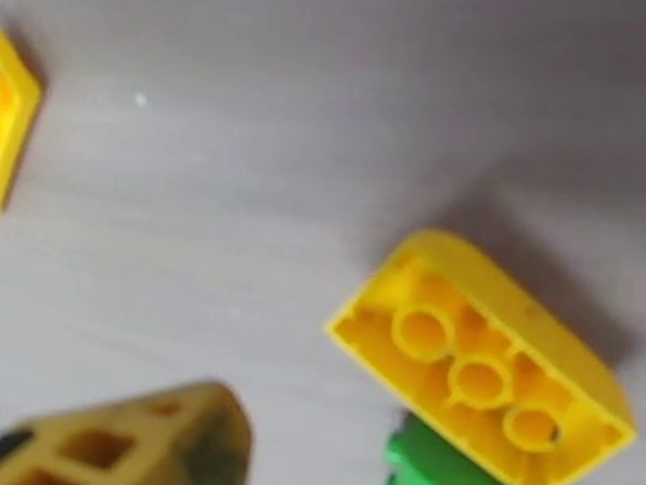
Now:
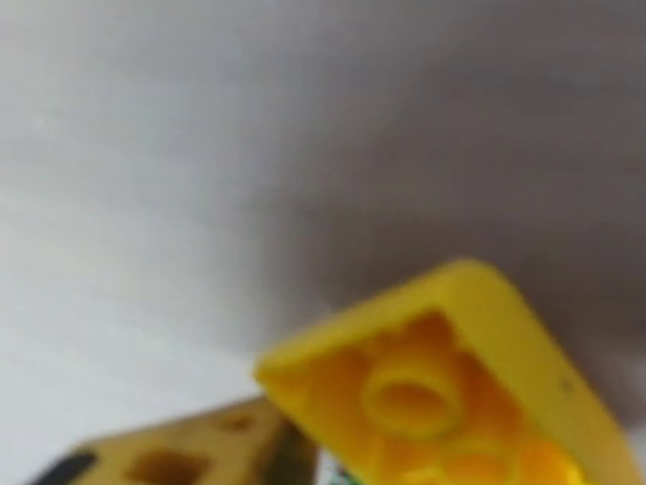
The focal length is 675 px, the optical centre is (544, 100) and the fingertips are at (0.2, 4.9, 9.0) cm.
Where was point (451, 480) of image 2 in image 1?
[467, 394]
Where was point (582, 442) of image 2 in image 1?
[550, 348]
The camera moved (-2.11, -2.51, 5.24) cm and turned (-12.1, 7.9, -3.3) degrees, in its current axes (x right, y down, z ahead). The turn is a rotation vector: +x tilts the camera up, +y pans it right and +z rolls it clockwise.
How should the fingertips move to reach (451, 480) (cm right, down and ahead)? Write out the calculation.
In image 1: (467, 394)
Lens distortion: too large to triangulate
Depth ≈ 8.0 cm
Right of the camera ≈ -1.3 cm
Down from the camera ≈ 5.2 cm
From the fingertips = (right, down, depth) - fingertips = (-1.3, 5.2, 8.0) - (0.2, 4.9, 9.0) = (-1.5, 0.3, -1.0) cm
If I closed now, would that point be between the fingertips? yes
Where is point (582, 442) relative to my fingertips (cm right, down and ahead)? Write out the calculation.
In image 1: (550, 348)
Lens distortion: small
With the camera's turn undone = (550, 348) rotated by (12.1, -7.9, 3.3) degrees = (449, 194)
Parallax in y = 194 - 442 = -248 px
Pixels from centre = 194 - 100 = 94 px
Depth = (focal length * move down - pixels from centre * move ahead) / parallax = (675 * (-2.51) - 94 * 5.24) / (-248) = (-1694.25 - 492.56) / (-248) = -2186.81 / (-248) = 8.8 cm
Right of the camera ≈ 0.6 cm
Down from the camera ≈ 5.0 cm
From the fingertips = (right, down, depth) - fingertips = (0.6, 5.0, 8.8) - (0.2, 4.9, 9.0) = (0.4, 0.1, -0.2) cm
If I closed now, would that point be between the fingertips? yes
